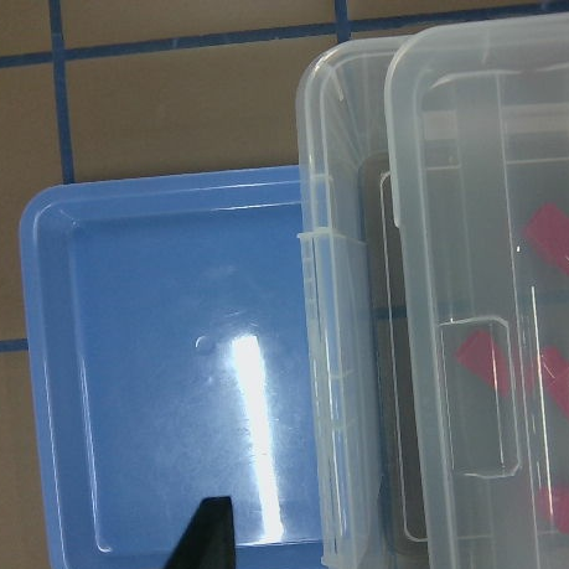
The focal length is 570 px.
- Using the camera on my hand, how far up or down is the blue tray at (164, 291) from where I point, in millimetres? Answer in JSON. Count up as positive.
- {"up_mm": 30}
- Determine the left-right offset of the blue tray from the fingertips. In millimetres, please. Answer in JSON. Positive means right.
- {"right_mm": -178}
- Would moving the gripper 170 millimetres in its pointing direction leave it still before the blue tray? Answer in JSON.
- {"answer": true}
